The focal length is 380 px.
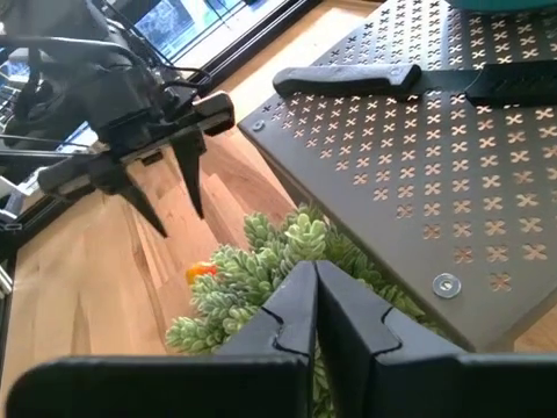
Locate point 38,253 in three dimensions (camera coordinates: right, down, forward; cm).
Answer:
(-39.2, 7.3, 61.8)

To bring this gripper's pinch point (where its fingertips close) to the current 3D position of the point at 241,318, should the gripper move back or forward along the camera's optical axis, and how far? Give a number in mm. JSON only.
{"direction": "forward", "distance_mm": 58}

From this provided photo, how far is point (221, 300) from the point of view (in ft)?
0.589

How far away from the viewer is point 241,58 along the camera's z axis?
26.77 inches

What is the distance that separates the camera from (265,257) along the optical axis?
0.184 metres

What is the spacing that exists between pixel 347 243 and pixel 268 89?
0.444m

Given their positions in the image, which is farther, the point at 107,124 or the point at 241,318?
the point at 107,124

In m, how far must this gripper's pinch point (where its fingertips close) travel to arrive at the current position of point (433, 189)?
0.080

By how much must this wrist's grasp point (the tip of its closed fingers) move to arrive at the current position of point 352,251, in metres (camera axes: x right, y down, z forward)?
(0.023, 0.002, 0.072)

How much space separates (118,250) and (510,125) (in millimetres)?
477

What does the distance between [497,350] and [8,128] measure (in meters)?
1.024

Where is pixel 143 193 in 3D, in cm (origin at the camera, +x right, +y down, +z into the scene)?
(-12.6, -1.5, 35.4)

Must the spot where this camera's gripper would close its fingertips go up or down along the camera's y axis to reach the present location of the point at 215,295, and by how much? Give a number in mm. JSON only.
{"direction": "down", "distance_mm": 23}

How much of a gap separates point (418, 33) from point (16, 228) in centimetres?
70.7

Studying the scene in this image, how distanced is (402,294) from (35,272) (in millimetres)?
608

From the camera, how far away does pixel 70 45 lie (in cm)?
29.2

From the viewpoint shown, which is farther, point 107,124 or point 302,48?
point 302,48

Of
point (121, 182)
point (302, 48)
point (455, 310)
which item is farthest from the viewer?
point (302, 48)

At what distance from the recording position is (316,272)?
0.312 ft

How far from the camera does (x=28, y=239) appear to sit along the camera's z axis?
66.7 cm

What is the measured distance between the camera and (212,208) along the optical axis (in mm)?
462

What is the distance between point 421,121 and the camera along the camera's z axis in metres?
0.188

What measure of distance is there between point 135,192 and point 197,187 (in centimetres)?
5.7

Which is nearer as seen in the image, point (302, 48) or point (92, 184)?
point (92, 184)

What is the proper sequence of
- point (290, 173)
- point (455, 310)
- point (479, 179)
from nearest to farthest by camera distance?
1. point (455, 310)
2. point (479, 179)
3. point (290, 173)

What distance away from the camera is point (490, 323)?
0.393ft

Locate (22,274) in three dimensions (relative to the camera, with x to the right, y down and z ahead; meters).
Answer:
(-0.407, 0.104, 0.599)
